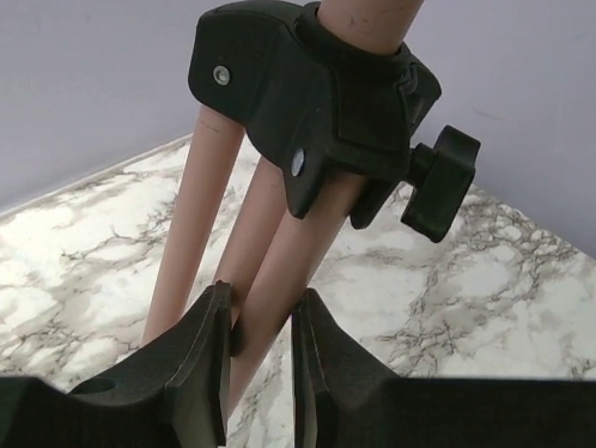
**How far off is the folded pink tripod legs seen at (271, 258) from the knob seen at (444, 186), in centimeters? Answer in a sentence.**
The knob seen at (444, 186) and the folded pink tripod legs seen at (271, 258) sit about 5.6 centimeters from each other.

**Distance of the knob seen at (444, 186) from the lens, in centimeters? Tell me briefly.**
The depth of the knob seen at (444, 186) is 14.0 centimeters.

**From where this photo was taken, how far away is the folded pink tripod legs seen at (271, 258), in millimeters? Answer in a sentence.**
The camera sees the folded pink tripod legs seen at (271, 258) at a depth of 128 millimeters.

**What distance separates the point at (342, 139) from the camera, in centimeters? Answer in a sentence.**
The point at (342, 139) lies at roughly 10.1 centimeters from the camera.

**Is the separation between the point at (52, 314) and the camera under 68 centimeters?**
yes

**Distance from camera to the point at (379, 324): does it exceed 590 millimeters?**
no

